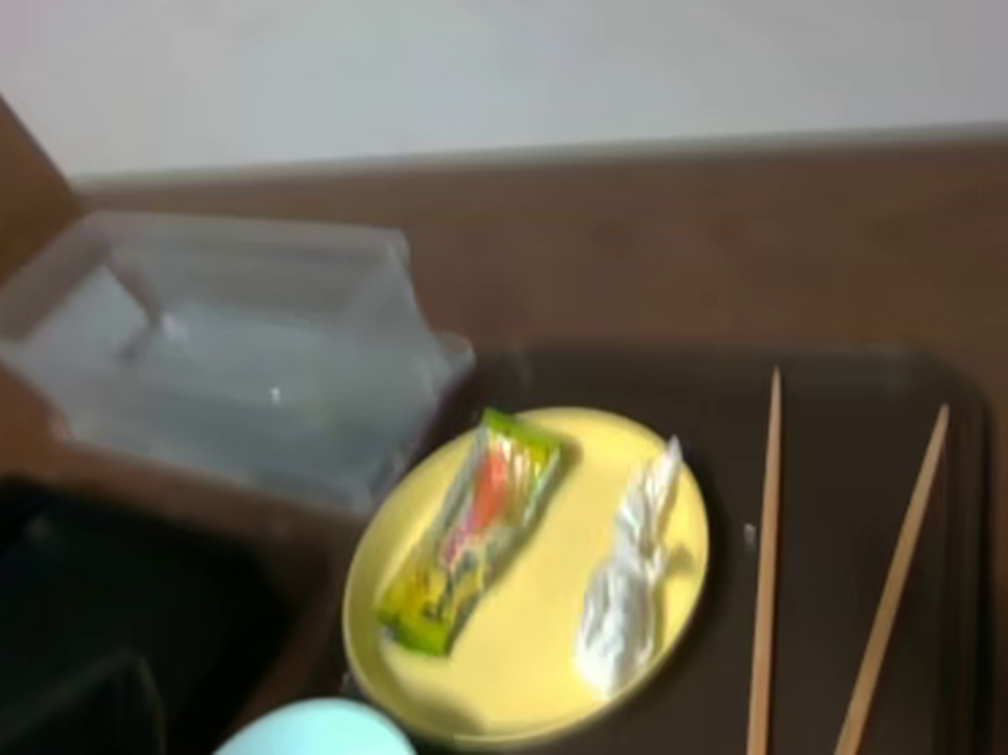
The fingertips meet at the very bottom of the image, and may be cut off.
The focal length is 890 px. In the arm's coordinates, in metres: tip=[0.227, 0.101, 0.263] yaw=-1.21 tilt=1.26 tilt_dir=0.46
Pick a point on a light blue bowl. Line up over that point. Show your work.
Light blue bowl: pixel (321, 737)
Spot straight below the gripper: below the picture
Offset right in the picture: about -0.187 m
Offset up in the picture: about 0.129 m
Picture right, in the arm's axes = (cos(yaw), sin(yaw)) = (cos(-1.21), sin(-1.21)) = (0.353, -0.936)
Picture up, in the arm's axes = (-sin(yaw), cos(yaw)) = (0.936, 0.353)
Move = offset right * picture right + offset up * picture up = -0.187 * (0.353, -0.936) + 0.129 * (0.936, 0.353) = (0.055, 0.221) m
Target = tip + move = (0.227, 0.101) + (0.055, 0.221) = (0.282, 0.322) m
Distance to move = sqrt(0.055^2 + 0.221^2) = 0.228 m
Lined up before moving (within 0.02 m)? 0.228 >= 0.02, so no
